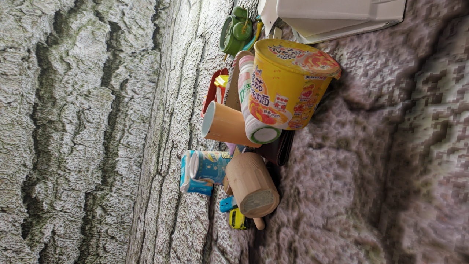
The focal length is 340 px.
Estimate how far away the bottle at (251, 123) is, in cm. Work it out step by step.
Opposite edges: (239, 59), (270, 142)
Actual span ≈ 17.6 cm
Span in pixels = √((270 - 239)² + (142 - 59)²) = 89 px
Depth = focal length · actual span / span in pixels = 340 · 17.6 / 89 = 67.2 cm
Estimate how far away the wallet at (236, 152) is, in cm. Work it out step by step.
Opposite edges: (245, 146), (224, 191)
Actual span ≈ 11.4 cm
Span in pixels = √((245 - 224)² + (191 - 146)²) = 50 px
Depth = focal length · actual span / span in pixels = 340 · 11.4 / 50 = 77.5 cm
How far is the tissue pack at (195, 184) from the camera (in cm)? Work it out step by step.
Opposite edges: (193, 150), (193, 192)
Actual span ≈ 12.6 cm
Span in pixels = 192 - 150 = 42 px
Depth = focal length · actual span / span in pixels = 340 · 12.6 / 42 = 102.0 cm
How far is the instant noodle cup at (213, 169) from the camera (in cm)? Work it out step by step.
Opposite edges: (190, 160), (230, 160)
Actual span ≈ 10.1 cm
Span in pixels = 230 - 190 = 40 px
Depth = focal length · actual span / span in pixels = 340 · 10.1 / 40 = 85.8 cm
